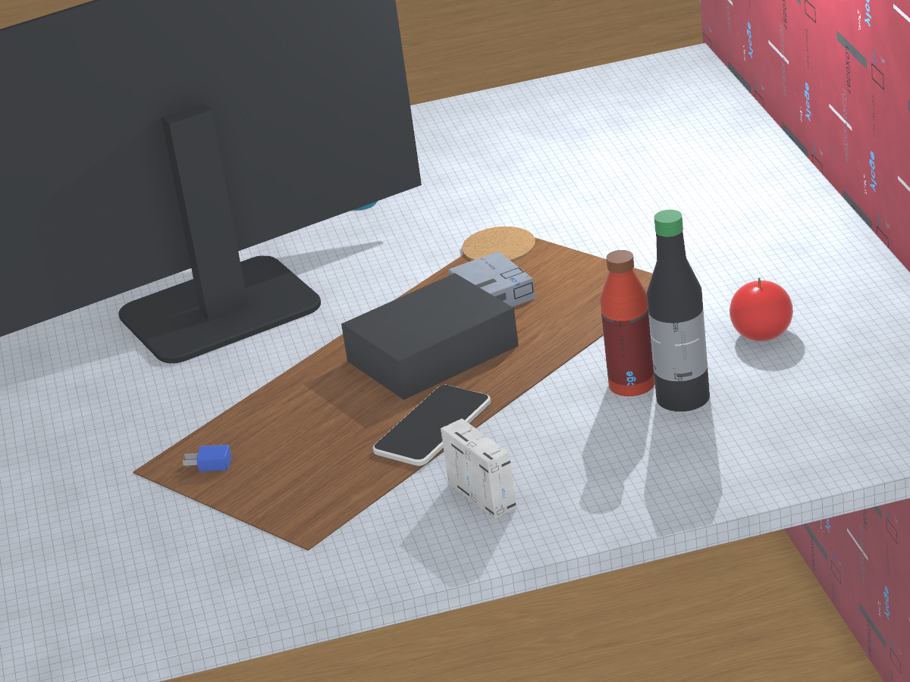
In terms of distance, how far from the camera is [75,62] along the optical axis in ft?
8.931

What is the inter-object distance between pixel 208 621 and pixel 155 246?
0.623m

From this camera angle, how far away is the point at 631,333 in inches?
103.73

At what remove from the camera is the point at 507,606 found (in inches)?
140.54

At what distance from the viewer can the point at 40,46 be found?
2693 mm

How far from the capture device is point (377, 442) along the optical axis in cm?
263.8

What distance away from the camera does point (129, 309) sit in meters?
2.970

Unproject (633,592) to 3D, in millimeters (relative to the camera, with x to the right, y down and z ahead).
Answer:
(268, 379, 3562)

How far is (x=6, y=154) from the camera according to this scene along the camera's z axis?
272.6 centimetres

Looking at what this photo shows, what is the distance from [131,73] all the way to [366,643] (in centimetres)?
111.2

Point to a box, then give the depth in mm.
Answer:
[498,278], 2881 mm

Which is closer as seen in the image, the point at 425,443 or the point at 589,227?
the point at 425,443

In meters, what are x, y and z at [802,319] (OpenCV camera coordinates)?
(0.407, -0.025, 2.776)

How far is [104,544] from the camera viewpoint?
2548 millimetres

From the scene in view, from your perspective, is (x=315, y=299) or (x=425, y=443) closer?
(x=425, y=443)

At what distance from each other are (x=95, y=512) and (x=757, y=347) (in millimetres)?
777

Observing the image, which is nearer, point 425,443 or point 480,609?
point 425,443

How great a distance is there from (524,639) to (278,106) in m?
1.004
